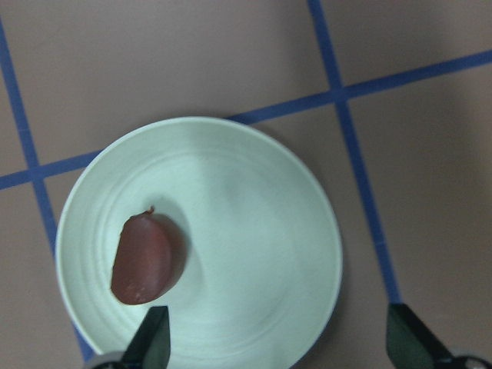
<question>The bun: how wide in inches?</question>
<answer>Approximately 1.9 inches.</answer>
